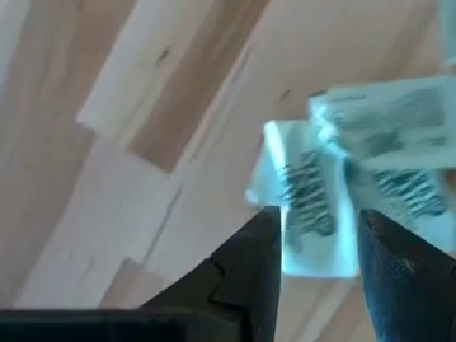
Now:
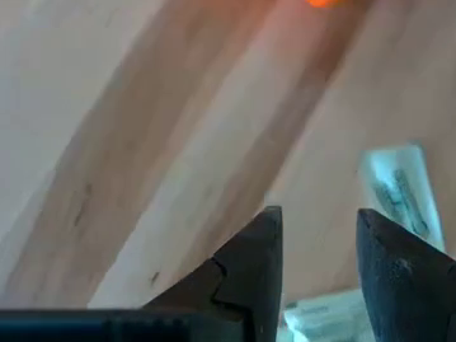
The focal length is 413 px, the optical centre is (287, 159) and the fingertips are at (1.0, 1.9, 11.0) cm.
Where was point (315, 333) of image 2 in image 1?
[347, 122]
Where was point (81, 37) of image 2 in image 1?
out of view
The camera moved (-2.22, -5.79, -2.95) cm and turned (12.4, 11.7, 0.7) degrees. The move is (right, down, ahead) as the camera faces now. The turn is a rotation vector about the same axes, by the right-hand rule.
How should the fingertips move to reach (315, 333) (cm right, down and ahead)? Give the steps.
Same point in image 1: (347, 122)
Lens distortion: small
Without the rotation = (347, 122) rotated by (-12.4, -11.7, -0.7) degrees = (262, 212)
Shift in y = 212 - 333 = -121 px
Pixels from centre = 212 - 159 = 53 px
Depth = (focal length * move down - pixels from centre * move ahead) / shift = (413 * (-5.79) - 53 * (-2.95)) / (-121) = (-2391.27 - (-156.35)) / (-121) = -2234.92 / (-121) = 18.5 cm
Right of the camera = (x - centre x) * depth / focal length = (315 - 287) * 18.5 / 413 = 1.3 cm
Down from the camera = (y - centre y) * depth / focal length = (333 - 159) * 18.5 / 413 = 7.8 cm
Offset = (right, down, depth) - fingertips = (1.3, 7.8, 18.5) - (1.0, 1.9, 11.0) = (0.3, 5.9, 7.5) cm
Between the fingers? no
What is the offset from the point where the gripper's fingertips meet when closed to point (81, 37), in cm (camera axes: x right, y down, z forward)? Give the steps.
Same point in image 1: out of view, so can't triangulate
Depth ~ 18.5 cm
Right of the camera = (x - centre x) * depth / focal length = (81 - 287) * 18.5 / 413 = -9.2 cm
Down from the camera = (y - centre y) * depth / focal length = (37 - 159) * 18.5 / 413 = -5.5 cm
Offset = (right, down, depth) - fingertips = (-9.2, -5.5, 18.5) - (1.0, 1.9, 11.0) = (-10.2, -7.4, 7.5) cm
Between the fingers? no
